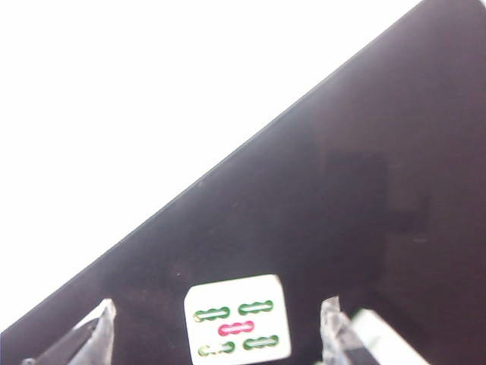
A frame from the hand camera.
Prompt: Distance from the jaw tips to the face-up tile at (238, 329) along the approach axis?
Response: 0.042 meters

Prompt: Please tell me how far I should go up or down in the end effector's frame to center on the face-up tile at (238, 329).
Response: Down 0.056 meters

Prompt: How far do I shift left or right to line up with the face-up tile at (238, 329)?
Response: Right 0.004 meters

